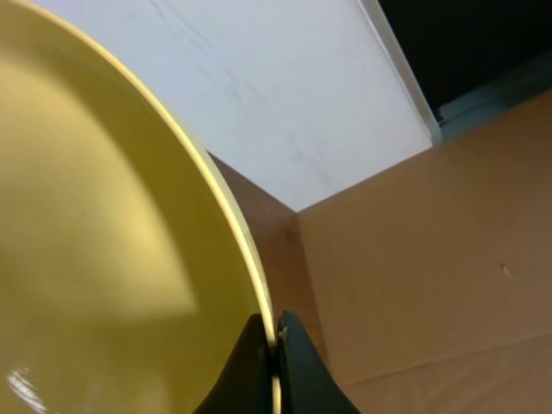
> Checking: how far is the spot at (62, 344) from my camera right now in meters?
~0.122 metres
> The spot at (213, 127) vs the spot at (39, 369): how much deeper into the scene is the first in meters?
~0.537 metres
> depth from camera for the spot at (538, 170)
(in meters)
~0.654 metres
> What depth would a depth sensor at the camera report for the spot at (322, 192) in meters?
~0.902 metres
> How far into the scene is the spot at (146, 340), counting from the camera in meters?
~0.115 metres
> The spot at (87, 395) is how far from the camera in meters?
~0.124 metres
